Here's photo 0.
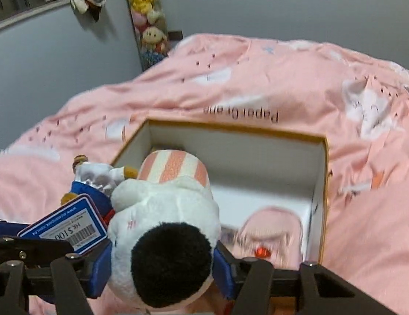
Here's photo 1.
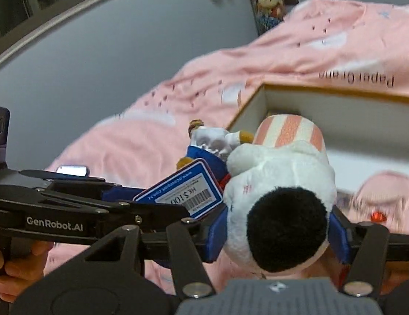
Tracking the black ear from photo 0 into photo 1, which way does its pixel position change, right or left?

right

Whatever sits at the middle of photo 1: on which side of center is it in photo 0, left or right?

left

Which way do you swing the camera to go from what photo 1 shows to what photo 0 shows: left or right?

right

